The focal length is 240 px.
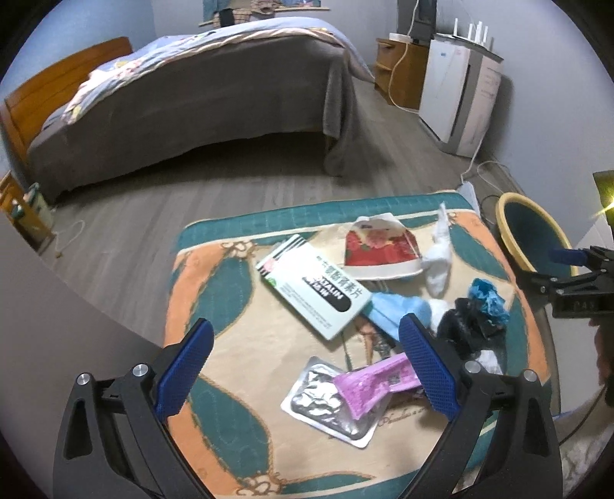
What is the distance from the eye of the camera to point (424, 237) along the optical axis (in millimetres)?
322

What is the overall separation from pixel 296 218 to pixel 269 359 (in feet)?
0.640

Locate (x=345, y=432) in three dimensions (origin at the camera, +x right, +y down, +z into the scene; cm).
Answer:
(3.7, 17.3, 17.9)

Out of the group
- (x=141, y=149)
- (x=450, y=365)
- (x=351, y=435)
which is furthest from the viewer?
(x=141, y=149)

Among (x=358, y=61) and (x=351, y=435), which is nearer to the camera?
(x=351, y=435)

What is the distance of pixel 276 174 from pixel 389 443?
2.664 feet

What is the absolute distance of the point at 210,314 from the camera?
0.261 meters

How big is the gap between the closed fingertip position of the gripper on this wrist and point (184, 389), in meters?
0.078

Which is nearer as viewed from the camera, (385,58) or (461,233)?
(461,233)

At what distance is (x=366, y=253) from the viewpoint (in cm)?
27.6

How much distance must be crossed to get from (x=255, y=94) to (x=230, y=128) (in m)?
0.150

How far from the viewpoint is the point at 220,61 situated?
0.518 m

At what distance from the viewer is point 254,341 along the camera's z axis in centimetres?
24.5

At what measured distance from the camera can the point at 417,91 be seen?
118.6cm

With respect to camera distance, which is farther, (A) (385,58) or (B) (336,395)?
(A) (385,58)

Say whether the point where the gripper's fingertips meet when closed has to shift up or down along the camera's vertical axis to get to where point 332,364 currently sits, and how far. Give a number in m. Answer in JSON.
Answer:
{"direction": "down", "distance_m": 0.083}

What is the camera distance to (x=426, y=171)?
826 mm

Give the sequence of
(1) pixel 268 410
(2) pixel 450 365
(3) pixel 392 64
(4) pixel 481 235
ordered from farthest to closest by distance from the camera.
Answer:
1. (3) pixel 392 64
2. (4) pixel 481 235
3. (1) pixel 268 410
4. (2) pixel 450 365

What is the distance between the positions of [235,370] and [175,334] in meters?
0.087

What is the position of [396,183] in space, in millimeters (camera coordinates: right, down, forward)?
(313, -247, 770)

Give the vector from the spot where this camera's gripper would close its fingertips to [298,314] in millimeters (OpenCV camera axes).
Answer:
(-10, 35, 134)

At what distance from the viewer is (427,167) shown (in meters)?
0.843

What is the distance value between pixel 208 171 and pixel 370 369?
891mm

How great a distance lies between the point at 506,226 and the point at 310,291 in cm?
34.9

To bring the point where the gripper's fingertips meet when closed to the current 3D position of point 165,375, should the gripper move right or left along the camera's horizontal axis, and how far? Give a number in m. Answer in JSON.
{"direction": "left", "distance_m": 0.049}

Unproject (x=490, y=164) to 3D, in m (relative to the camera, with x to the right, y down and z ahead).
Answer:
(0.918, -0.448, 0.862)

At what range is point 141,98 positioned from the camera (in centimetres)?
56.3
